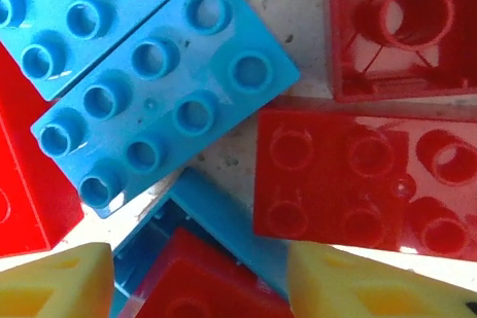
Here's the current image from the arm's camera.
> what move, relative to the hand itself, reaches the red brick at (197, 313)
Left 0.0 centimetres, then down 0.0 centimetres, then back 1.3 centimetres.
